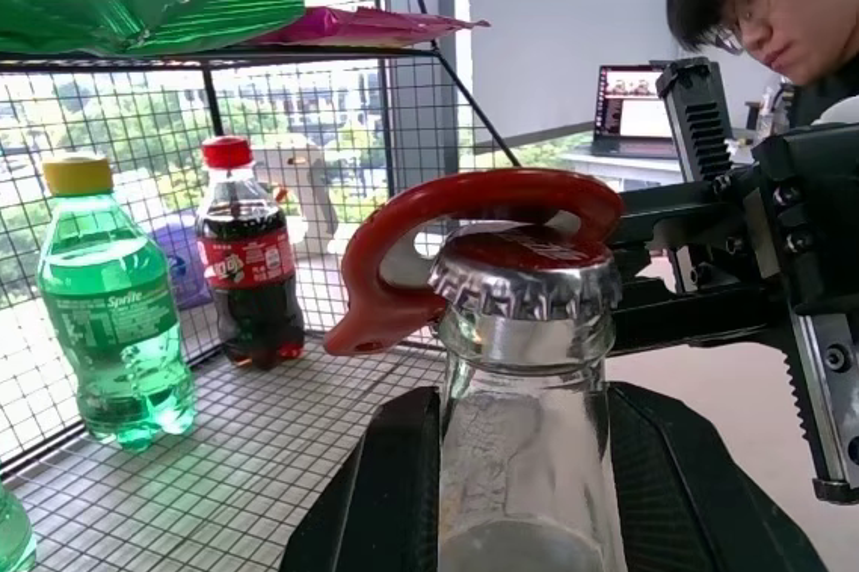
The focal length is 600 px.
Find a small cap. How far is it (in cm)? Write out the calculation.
Pixel: (71, 174)
Edges: (77, 153), (77, 195)
Size in the image = 195 - 153 = 42 px
Physical size ≈ 2.1 cm
Distance = focal length × physical size / size in the image = 600 × 2.1 / 42 = 30.0 cm
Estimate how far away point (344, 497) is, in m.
0.075
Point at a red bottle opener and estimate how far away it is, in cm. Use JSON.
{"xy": [387, 313], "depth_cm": 9.9}
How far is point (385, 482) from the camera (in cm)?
7.7
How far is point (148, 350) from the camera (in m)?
0.319
